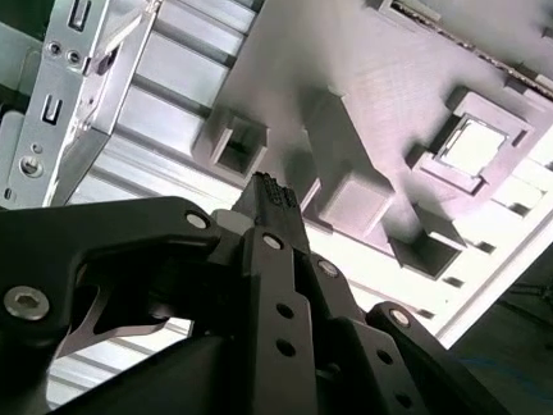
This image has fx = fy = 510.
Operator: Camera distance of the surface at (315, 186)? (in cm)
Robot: About 34.8cm.
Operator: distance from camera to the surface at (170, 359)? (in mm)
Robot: It's about 79mm away.
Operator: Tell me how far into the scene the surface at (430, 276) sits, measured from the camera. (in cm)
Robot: Somewhere near 39.3cm.
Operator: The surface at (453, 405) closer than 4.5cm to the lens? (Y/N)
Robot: N
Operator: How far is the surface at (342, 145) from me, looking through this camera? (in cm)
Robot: Approximately 27.7cm.
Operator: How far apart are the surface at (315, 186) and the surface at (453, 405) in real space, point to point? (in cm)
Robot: It comes to 25.0cm.
